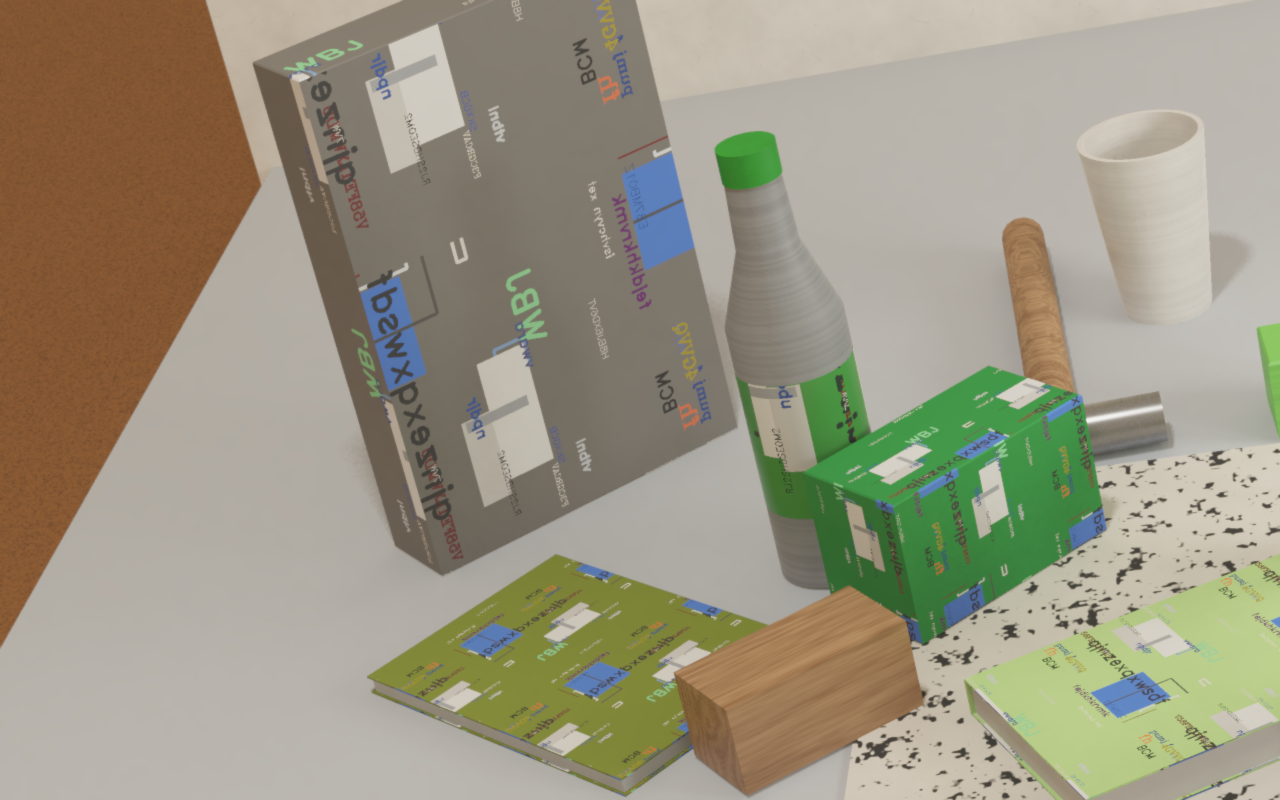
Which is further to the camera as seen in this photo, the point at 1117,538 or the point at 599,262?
the point at 599,262

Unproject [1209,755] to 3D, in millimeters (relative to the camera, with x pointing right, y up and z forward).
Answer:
(244, -152, 1345)

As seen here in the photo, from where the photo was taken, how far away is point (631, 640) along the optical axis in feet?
5.115

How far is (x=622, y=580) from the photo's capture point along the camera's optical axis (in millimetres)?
1617

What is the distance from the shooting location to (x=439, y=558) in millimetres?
1682

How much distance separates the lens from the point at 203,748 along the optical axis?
1580 millimetres

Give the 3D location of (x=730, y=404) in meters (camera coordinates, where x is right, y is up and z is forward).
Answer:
(0.051, -0.003, 1.758)

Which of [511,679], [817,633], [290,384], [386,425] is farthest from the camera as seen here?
[290,384]

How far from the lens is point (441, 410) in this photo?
1658mm

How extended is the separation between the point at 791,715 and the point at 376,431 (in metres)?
0.352

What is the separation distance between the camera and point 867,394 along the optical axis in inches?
69.59

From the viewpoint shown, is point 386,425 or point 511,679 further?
point 386,425

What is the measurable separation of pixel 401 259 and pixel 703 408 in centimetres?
21.8

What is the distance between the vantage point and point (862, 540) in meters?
1.511

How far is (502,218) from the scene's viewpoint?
1.647m

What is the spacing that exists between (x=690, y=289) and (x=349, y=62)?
0.827 ft

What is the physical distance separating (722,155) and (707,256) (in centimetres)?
49.5
